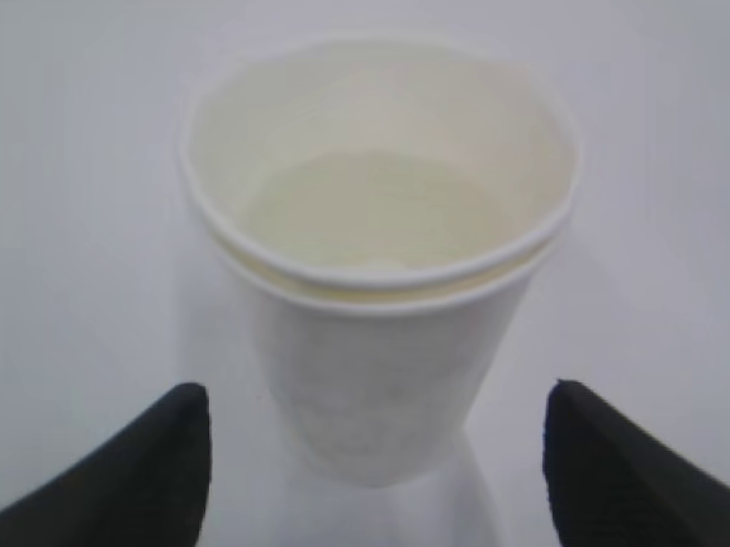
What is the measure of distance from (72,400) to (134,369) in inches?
0.72

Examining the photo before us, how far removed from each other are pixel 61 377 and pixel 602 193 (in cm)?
20.2

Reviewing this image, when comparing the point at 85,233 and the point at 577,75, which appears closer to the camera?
the point at 85,233

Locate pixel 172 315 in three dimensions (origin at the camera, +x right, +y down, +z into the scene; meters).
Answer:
(-0.062, 0.014, 0.202)

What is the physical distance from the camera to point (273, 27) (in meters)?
0.34

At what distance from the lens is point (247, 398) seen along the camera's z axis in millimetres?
181

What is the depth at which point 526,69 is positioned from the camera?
0.31m

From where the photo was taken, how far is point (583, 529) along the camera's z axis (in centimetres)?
10.3

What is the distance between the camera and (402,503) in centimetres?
16.0

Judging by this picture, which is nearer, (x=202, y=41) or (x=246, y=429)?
(x=246, y=429)

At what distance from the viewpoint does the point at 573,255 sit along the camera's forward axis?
22.1 centimetres

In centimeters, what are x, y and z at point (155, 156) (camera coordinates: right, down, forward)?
(-8.8, -4.9, 26.2)

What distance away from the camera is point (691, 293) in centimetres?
20.9

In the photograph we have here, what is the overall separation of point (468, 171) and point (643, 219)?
0.385 ft

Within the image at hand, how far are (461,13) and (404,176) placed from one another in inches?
9.30

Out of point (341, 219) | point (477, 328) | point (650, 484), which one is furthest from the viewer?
point (477, 328)

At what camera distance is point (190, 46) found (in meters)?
0.33

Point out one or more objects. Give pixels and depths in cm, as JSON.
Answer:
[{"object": "cup", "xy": [378, 252], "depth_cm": 17.1}]
